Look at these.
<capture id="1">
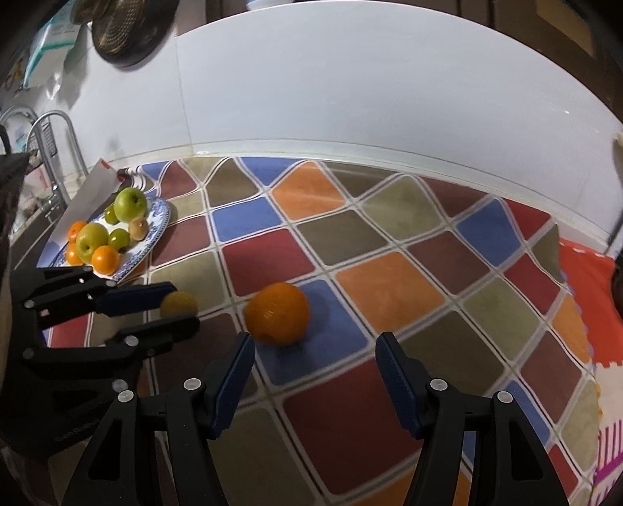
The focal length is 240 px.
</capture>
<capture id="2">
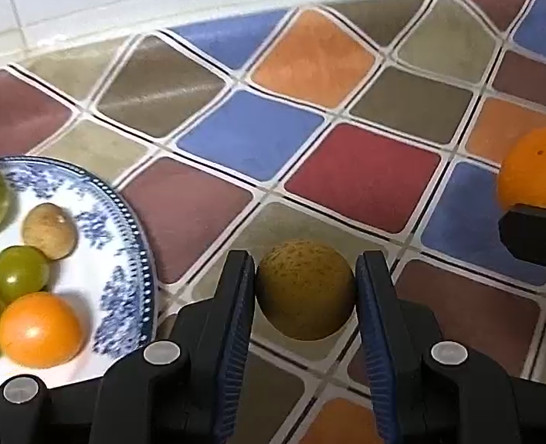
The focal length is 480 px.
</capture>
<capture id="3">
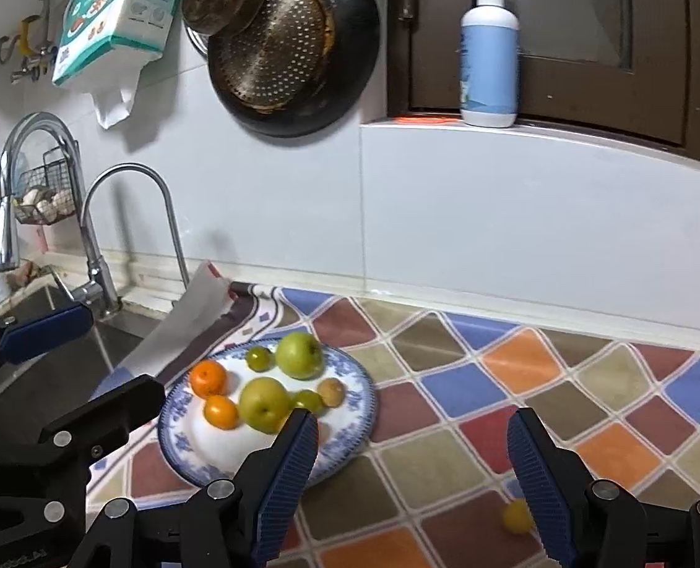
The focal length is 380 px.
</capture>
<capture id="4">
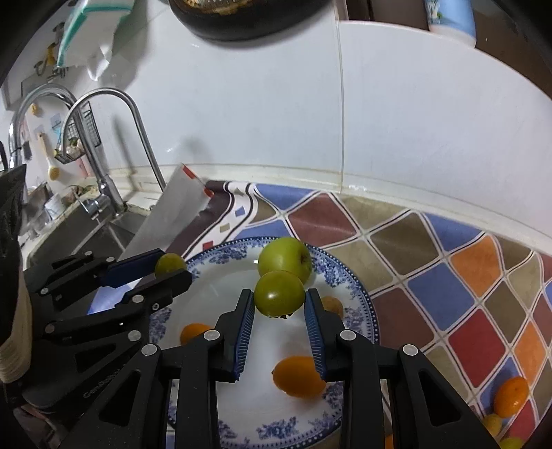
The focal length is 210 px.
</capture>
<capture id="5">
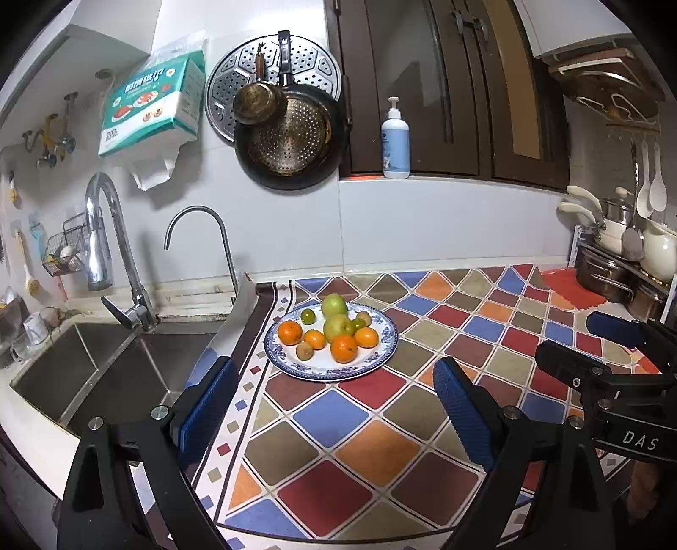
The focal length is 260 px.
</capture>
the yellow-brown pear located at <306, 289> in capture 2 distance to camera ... 11.6 cm.
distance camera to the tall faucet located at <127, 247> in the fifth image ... 44.4 cm.
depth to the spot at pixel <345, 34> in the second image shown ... 30.8 cm.
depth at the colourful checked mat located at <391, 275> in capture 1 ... 19.3 cm.
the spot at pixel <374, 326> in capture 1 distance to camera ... 15.9 cm.
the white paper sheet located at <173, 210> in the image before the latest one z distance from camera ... 27.1 cm.
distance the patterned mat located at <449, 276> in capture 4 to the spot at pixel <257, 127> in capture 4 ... 29.5 cm.
